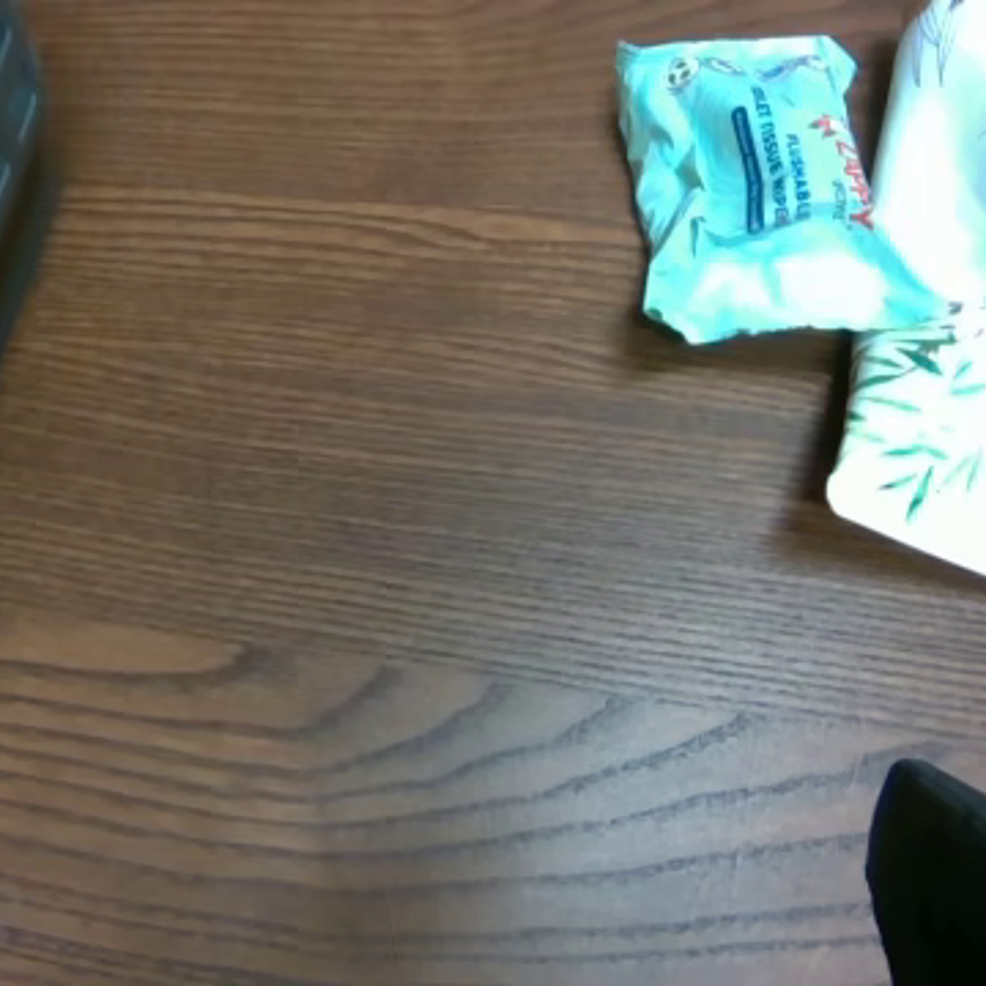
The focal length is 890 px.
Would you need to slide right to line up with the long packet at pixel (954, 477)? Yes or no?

yes

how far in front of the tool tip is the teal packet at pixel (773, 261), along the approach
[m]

Measured along the approach axis, the fingertips are short of the teal packet at pixel (773, 261) by 0.184 m.

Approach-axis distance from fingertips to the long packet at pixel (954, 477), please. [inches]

Ignoring sideways offset, the long packet at pixel (954, 477) is ahead of the fingertips along the tool axis by 5.3 in.

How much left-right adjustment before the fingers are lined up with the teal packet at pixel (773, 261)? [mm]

The arm's lateral step to align the jaws with the teal packet at pixel (773, 261) is 108 mm to the right.

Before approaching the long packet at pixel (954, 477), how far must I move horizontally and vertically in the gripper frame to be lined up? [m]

To center the long packet at pixel (954, 477) on the tool axis, the gripper moves 0.145 m to the right and 0.024 m down.

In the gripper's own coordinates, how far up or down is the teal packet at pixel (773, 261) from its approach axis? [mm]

The TCP, moving up or down in the end effector's frame to center on the teal packet at pixel (773, 261), needs to go 21 mm up.

